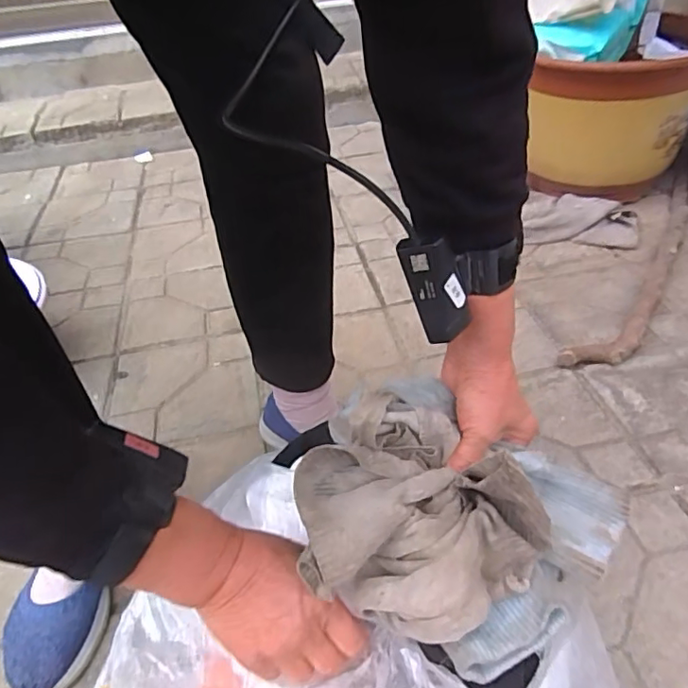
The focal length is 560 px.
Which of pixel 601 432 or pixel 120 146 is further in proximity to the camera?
pixel 120 146

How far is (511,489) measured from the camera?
355mm

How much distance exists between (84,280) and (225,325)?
14.86 inches

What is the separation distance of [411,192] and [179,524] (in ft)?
0.838

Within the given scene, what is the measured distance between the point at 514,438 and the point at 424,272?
0.553 feet

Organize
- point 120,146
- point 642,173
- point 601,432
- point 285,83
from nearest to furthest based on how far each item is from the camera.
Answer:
1. point 285,83
2. point 601,432
3. point 642,173
4. point 120,146

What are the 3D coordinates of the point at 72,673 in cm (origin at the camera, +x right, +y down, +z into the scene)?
(-27.6, 33.5, 56.1)

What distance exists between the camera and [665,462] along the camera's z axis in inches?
28.33

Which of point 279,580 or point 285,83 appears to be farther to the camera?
point 285,83

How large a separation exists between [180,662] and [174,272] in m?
0.865

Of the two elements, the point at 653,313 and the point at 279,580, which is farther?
the point at 653,313

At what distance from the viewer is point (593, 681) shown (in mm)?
384

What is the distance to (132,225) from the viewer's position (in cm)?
137.8

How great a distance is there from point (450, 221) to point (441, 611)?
0.798 ft

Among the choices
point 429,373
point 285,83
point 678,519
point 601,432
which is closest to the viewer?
point 285,83

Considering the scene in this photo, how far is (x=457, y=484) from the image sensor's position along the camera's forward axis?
37.7 centimetres

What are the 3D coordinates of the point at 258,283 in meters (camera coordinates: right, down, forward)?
(-0.089, -0.063, 0.591)

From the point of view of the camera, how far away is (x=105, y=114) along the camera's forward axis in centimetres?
168.6

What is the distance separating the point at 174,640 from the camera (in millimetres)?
464

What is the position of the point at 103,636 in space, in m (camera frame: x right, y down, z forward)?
(-0.260, 0.316, 0.598)

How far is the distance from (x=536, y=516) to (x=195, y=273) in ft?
3.082

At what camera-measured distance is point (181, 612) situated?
1.538 ft

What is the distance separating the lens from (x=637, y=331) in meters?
0.892
